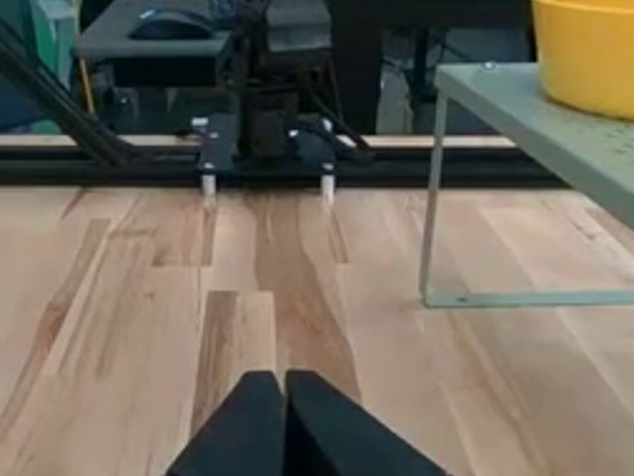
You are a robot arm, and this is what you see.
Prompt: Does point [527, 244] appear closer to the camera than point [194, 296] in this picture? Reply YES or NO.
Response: NO.

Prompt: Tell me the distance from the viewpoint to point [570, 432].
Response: 16.4 inches.

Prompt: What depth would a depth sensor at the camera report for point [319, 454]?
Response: 3.1 inches.

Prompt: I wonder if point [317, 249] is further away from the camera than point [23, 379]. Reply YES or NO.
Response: YES.

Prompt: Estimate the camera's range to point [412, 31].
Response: 48.1 inches.

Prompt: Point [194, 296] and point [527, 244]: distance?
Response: 10.5 inches.

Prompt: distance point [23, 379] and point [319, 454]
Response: 15.3 inches.

